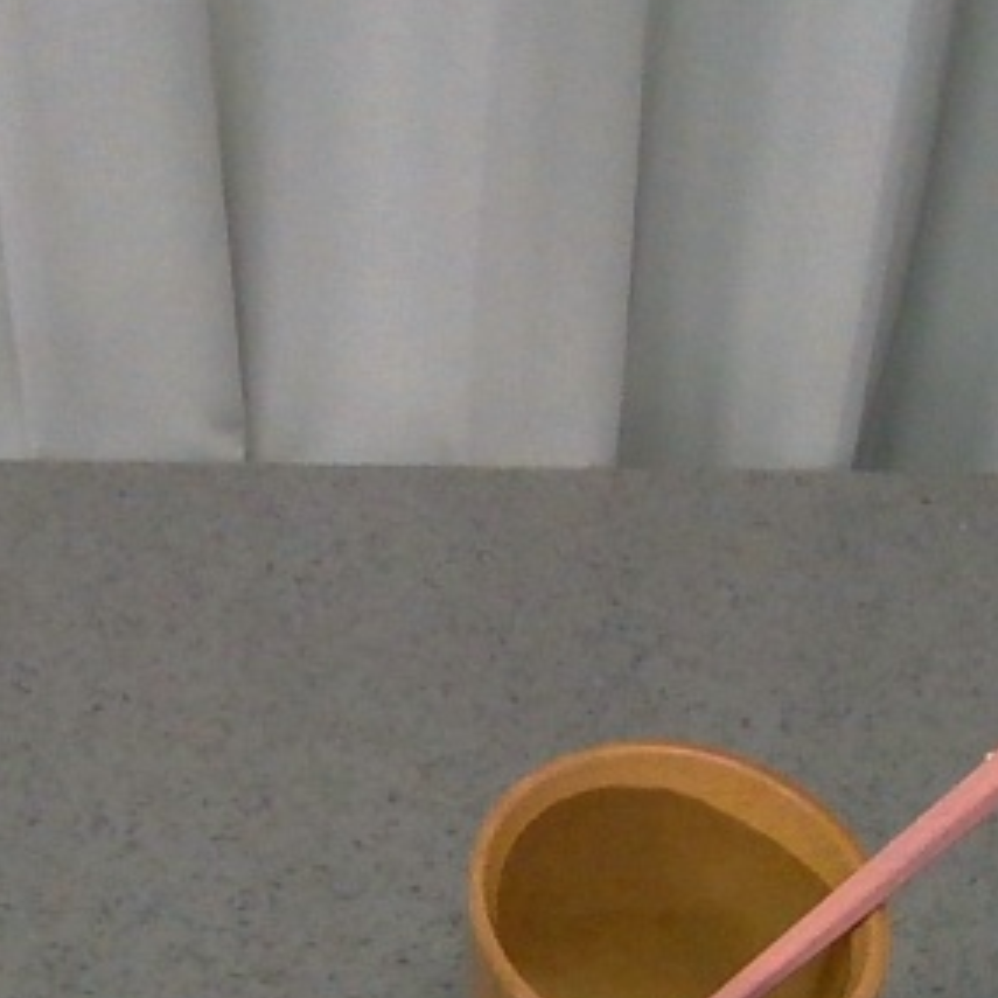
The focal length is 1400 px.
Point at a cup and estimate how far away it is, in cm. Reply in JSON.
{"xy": [635, 870], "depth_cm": 32.3}
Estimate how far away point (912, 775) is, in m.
0.473
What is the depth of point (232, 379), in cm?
62.7
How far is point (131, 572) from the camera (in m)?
0.566
